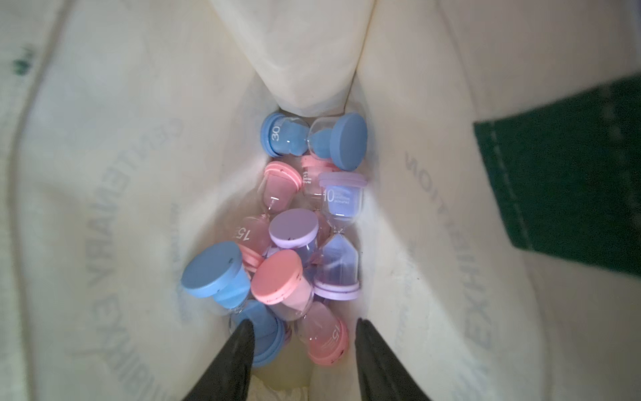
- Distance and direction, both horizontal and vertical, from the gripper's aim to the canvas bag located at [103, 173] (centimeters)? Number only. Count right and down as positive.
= (-8.8, -5.6)
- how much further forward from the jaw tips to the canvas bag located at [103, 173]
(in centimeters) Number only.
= 2.5
